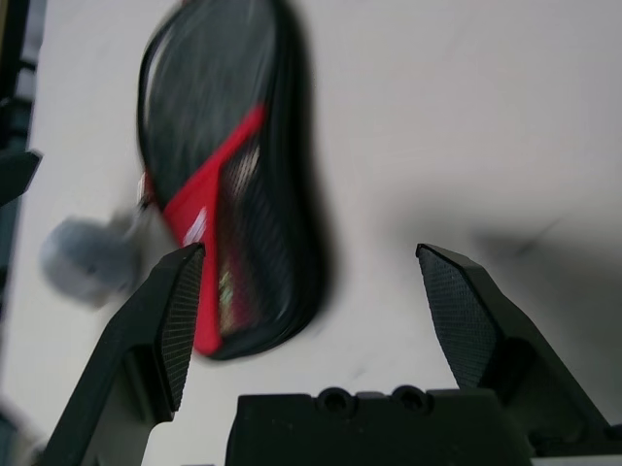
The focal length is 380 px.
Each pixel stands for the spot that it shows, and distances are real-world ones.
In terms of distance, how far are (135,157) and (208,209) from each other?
0.16m

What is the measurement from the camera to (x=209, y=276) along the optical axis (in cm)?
24.5

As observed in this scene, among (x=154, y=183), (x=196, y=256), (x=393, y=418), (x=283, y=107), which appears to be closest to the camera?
(x=393, y=418)

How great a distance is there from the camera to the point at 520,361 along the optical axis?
0.08 m

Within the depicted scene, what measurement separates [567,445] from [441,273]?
57 mm

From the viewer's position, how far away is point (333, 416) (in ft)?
0.20

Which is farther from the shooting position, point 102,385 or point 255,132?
point 255,132

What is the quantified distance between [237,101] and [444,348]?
20.8 cm

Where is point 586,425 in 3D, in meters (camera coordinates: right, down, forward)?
(0.048, 0.033, 0.065)

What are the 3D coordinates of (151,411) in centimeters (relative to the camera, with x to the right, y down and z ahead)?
(-3.5, 4.1, 8.7)

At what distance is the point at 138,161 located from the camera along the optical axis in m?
0.37

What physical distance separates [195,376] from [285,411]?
24.0 centimetres

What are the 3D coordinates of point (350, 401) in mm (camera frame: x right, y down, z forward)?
(7, 28, 64)

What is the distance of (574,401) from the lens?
6.9 cm

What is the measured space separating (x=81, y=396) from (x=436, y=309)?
0.10 metres

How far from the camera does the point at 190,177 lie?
284 mm

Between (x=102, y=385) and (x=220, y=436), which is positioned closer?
(x=102, y=385)

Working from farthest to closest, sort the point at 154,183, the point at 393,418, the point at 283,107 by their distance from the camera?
the point at 154,183 > the point at 283,107 > the point at 393,418

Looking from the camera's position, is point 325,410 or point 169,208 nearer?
point 325,410

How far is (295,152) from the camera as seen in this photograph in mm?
233

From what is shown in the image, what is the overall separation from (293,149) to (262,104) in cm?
3.5

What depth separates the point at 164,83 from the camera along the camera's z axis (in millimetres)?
333

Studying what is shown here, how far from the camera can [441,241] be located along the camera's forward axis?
176 millimetres
